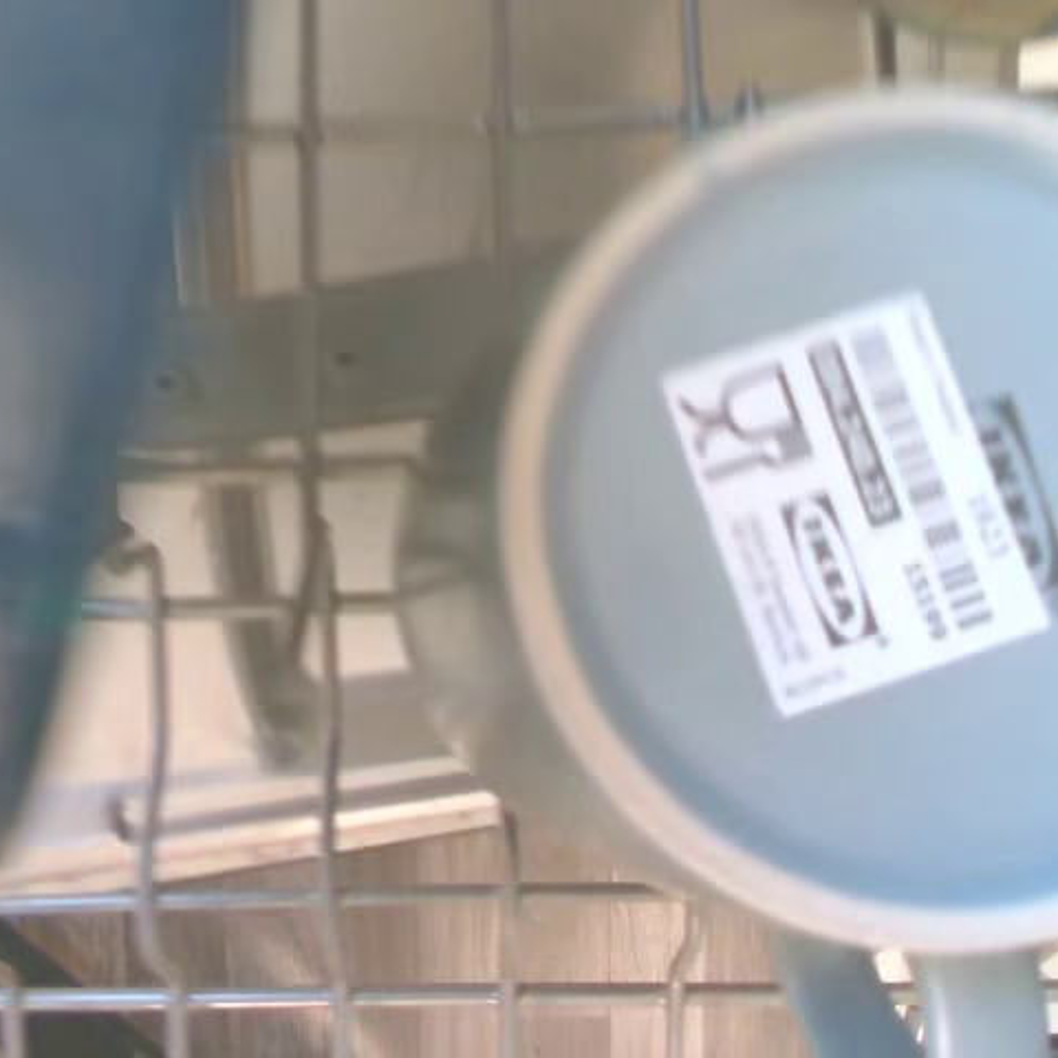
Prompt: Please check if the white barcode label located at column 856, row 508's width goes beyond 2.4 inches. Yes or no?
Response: no

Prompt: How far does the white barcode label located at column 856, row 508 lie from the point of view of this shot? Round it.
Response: 12 centimetres

